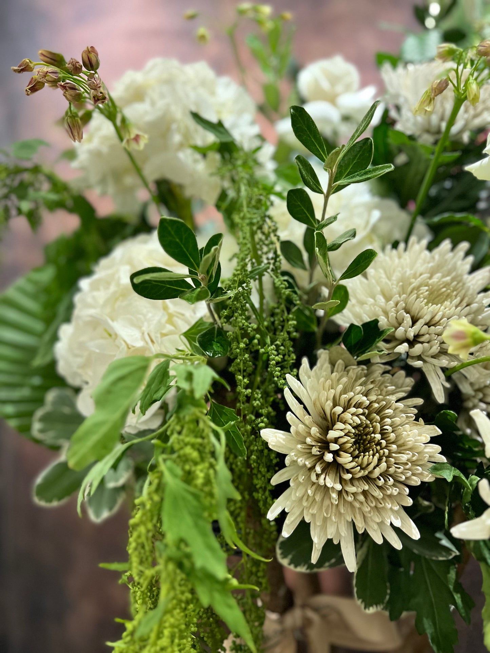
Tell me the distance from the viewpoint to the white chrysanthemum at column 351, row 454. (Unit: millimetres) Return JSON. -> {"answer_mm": 381}
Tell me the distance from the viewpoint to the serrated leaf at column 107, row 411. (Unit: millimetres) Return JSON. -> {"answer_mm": 309}
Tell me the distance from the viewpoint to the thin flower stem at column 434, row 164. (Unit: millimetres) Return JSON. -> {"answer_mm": 452}
